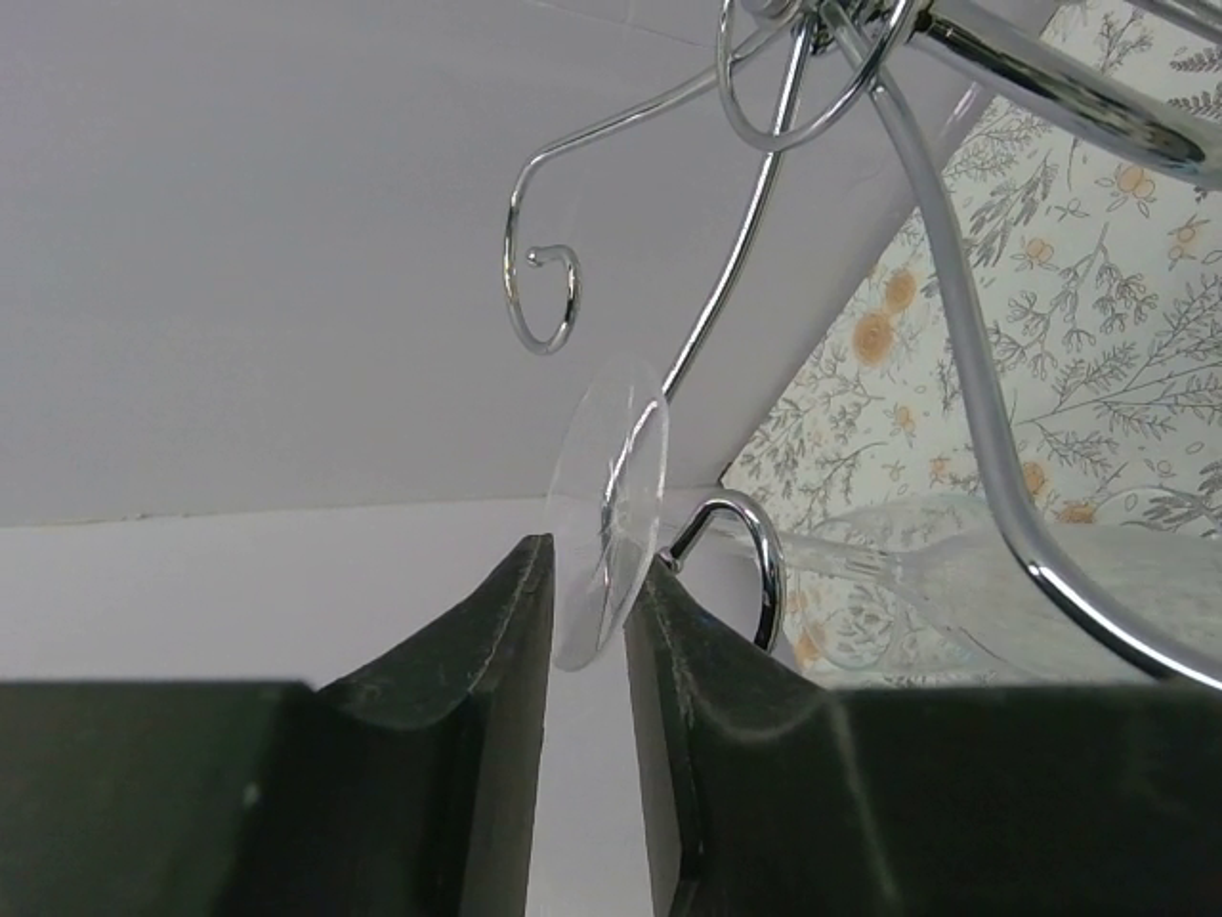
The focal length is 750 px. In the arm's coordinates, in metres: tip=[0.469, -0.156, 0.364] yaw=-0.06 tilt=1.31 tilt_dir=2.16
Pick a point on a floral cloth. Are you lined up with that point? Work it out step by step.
Floral cloth: pixel (1093, 249)
Where the gripper would land, going straight down: right of the picture
Offset right in the picture ~ -0.119 m
Offset up in the picture ~ 0.135 m
Picture right, in the arm's axes = (cos(yaw), sin(yaw)) = (cos(-0.06), sin(-0.06)) = (0.998, -0.060)
Picture up, in the arm's axes = (-sin(yaw), cos(yaw)) = (0.060, 0.998)
Move = offset right * picture right + offset up * picture up = -0.119 * (0.998, -0.060) + 0.135 * (0.060, 0.998) = (-0.111, 0.142) m
Goal = tip + move = (0.469, -0.156) + (-0.111, 0.142) = (0.358, -0.014) m
Length of the move = sqrt((-0.111)**2 + 0.142**2) = 0.180 m
Lined up (within 0.02 m)? 0.180 >= 0.02, so no
